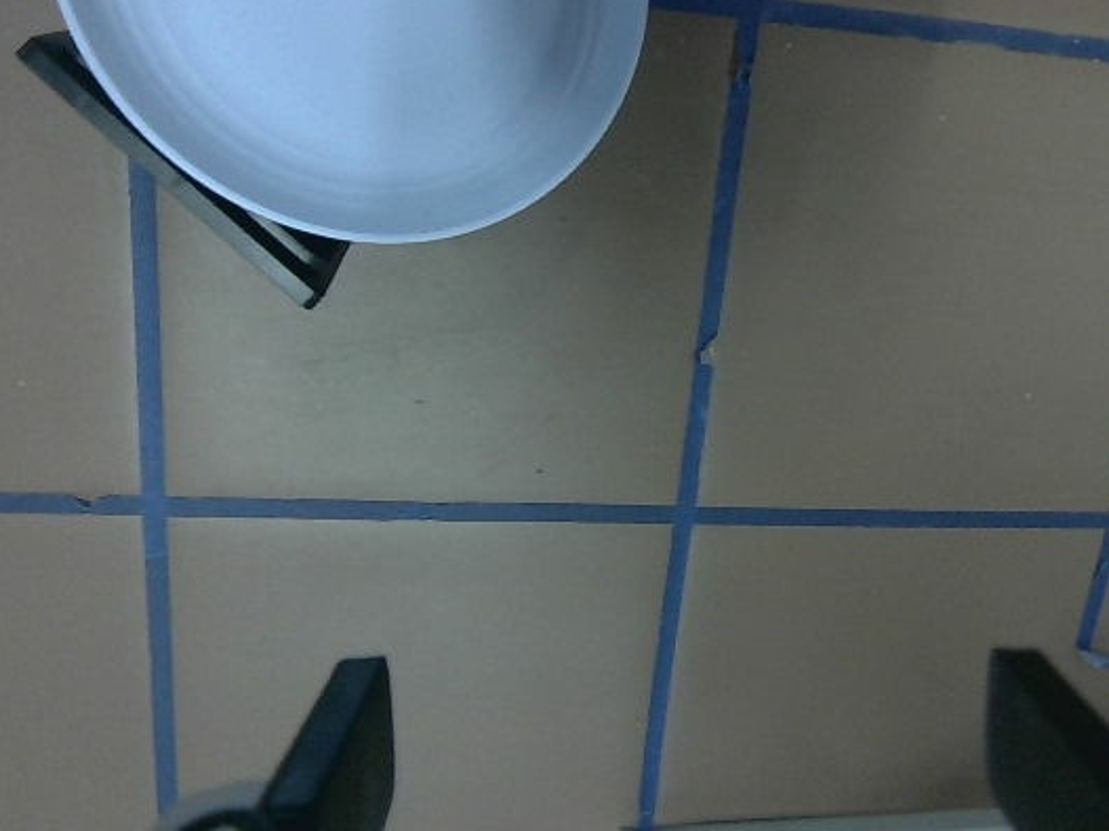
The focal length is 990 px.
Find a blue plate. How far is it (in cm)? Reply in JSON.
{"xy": [350, 22], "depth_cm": 36.8}
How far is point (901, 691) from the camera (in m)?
0.562
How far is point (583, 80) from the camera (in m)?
0.368
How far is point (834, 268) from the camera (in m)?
0.464
